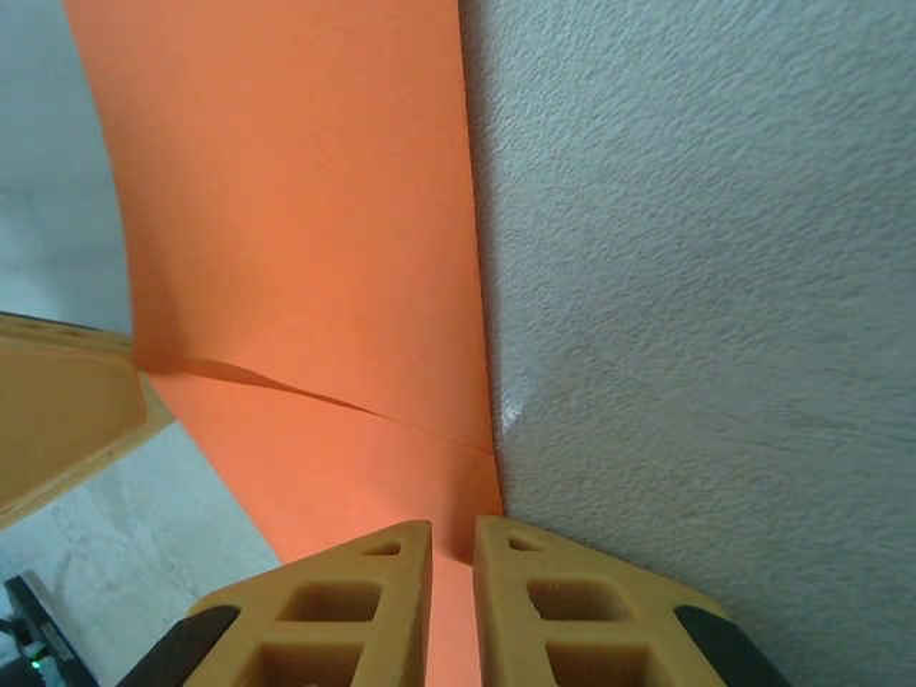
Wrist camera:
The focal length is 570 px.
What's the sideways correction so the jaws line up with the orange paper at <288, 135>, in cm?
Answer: 2.9 cm to the left
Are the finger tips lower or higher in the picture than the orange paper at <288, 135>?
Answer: lower
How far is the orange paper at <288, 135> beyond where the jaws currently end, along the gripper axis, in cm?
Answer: approximately 3.0 cm
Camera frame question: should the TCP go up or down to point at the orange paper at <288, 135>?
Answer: up
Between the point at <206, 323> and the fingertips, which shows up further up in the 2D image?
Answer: the point at <206, 323>
